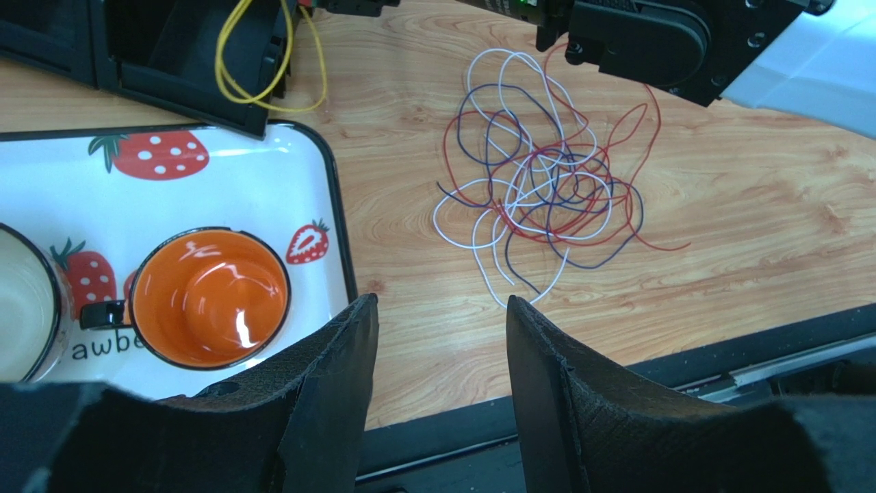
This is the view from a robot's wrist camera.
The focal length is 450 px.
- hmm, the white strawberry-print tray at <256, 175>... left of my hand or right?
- left
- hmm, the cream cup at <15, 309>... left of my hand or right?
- left
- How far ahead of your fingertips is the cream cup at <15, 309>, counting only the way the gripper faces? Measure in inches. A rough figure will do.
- 3 in
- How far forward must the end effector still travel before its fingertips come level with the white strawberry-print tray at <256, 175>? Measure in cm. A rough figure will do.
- 20 cm
